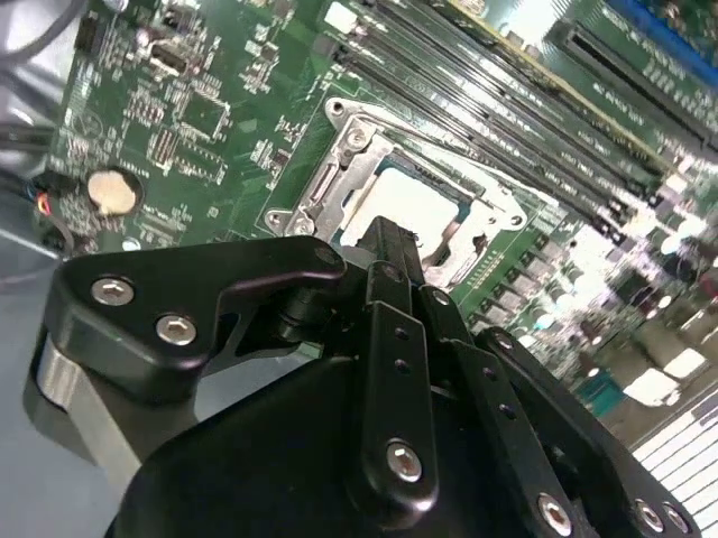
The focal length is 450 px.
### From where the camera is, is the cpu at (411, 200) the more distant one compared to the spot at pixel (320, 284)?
Yes.

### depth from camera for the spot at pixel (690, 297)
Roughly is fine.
22 cm.

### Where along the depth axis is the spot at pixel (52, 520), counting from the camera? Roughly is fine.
13 cm.

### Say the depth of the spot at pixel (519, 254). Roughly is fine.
21 cm.

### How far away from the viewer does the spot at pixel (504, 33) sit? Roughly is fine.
17 cm.

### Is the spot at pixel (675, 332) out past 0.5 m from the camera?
No.

